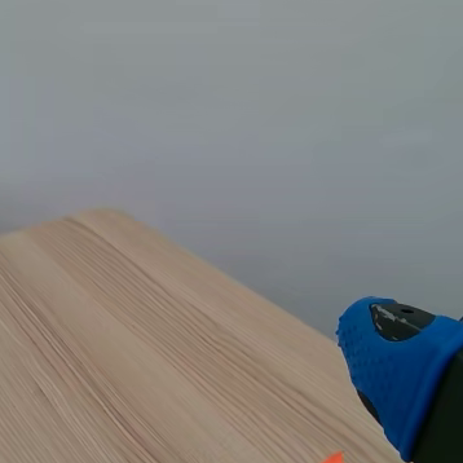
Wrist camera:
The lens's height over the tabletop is 31.2 cm.
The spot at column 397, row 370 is 24.7 cm above the tabletop.
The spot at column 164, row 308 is 0.0 cm above the tabletop.
